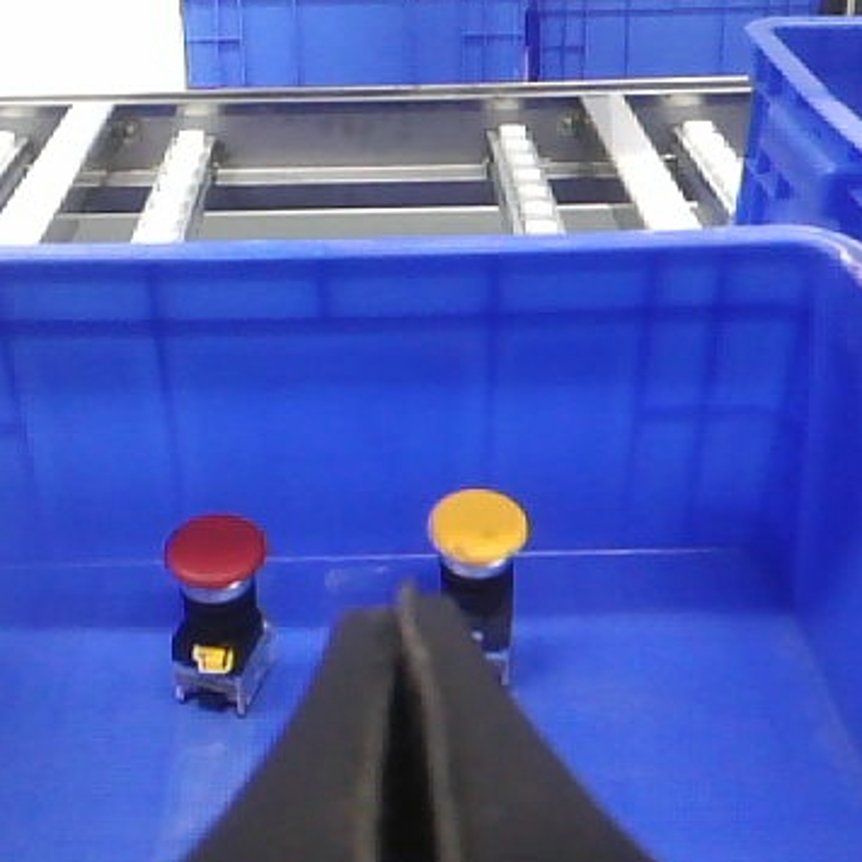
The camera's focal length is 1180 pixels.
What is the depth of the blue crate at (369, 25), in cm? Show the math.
Real span ≈ 38.9 cm
Opposite edges: (185, 29), (524, 24)
Span in the image = √((524 - 185)² + (29 - 24)²) = 339 px
Depth = focal length · real span / span in the image = 1180 · 38.9 / 339 = 135.4 cm
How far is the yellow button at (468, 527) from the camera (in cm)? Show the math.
Real span ≈ 3.6 cm
Opposite edges: (429, 527), (526, 527)
Span in the image = 526 - 429 = 97 px
Depth = focal length · real span / span in the image = 1180 · 3.6 / 97 = 43.8 cm
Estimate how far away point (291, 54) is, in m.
1.37
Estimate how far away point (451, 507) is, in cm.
45.5
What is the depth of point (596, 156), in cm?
107.8
